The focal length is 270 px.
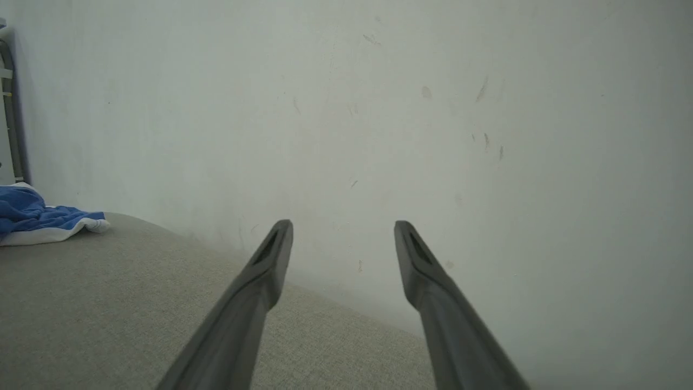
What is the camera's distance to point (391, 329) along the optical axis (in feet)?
0.908

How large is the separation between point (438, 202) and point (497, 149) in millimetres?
89

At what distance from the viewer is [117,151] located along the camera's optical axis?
27.50 inches

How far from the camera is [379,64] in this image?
33.6 cm

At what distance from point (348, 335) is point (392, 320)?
0.164 metres

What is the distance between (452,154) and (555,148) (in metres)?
0.102

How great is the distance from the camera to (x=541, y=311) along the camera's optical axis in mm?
299

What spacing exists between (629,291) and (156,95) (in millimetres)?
834

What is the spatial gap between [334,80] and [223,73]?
0.754 feet

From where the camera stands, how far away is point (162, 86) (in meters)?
0.556

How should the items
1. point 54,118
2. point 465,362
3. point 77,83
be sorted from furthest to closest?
1. point 54,118
2. point 77,83
3. point 465,362

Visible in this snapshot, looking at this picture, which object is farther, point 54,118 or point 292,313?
point 54,118

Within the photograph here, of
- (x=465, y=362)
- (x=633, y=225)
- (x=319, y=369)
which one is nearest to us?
(x=465, y=362)

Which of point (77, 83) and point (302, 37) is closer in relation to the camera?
point (302, 37)

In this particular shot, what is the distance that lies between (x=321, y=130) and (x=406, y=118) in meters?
0.126

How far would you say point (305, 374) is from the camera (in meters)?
0.202

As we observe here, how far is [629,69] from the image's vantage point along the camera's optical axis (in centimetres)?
23.3

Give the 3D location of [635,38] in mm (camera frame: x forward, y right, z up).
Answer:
(228, 269, 144)

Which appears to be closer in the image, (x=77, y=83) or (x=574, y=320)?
(x=574, y=320)

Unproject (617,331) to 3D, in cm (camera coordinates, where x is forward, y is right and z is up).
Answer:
(26.6, 29.0, -14.6)

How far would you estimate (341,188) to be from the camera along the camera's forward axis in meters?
0.397

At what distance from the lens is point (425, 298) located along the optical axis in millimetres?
73

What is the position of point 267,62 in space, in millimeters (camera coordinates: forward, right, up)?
(415, -121, 207)
